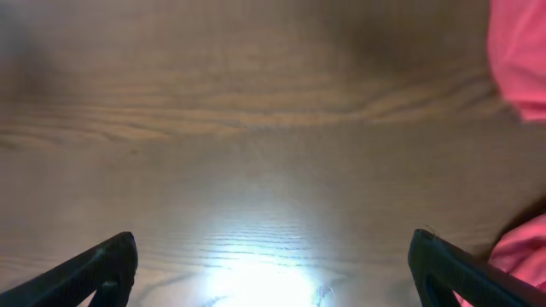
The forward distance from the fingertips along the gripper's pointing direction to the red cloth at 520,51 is 25.1 centimeters.
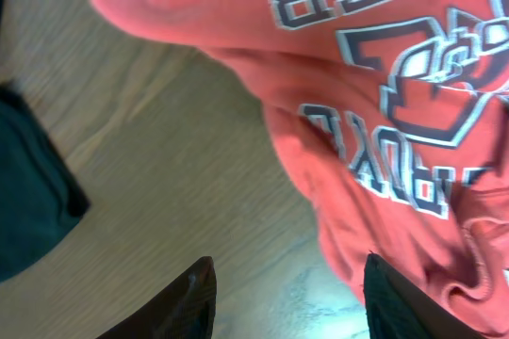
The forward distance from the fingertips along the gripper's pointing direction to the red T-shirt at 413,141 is 9.9 centimeters.
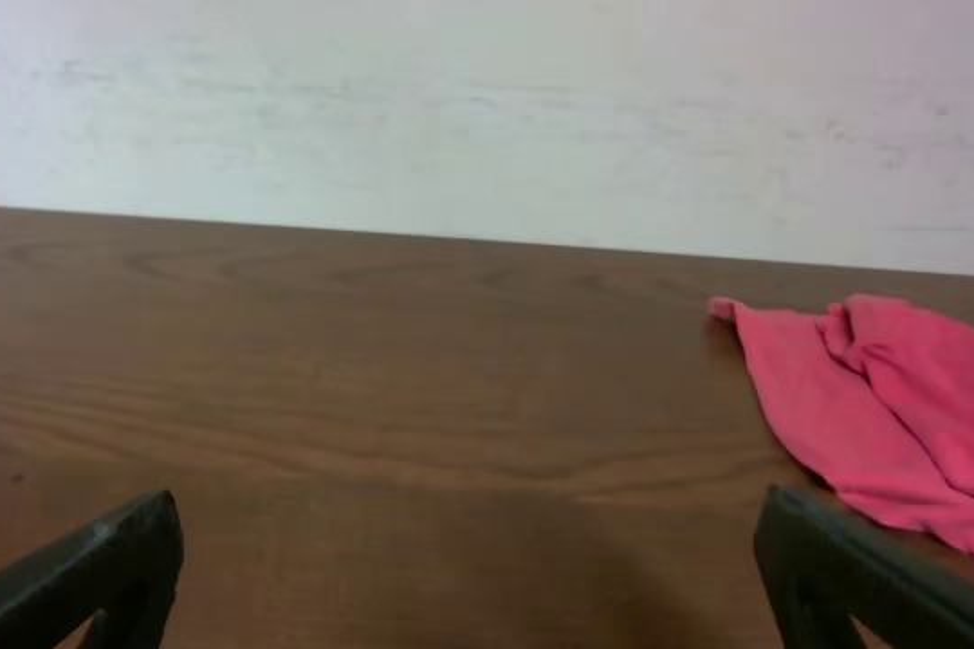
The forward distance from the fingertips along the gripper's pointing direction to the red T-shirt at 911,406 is 26.7 centimeters.
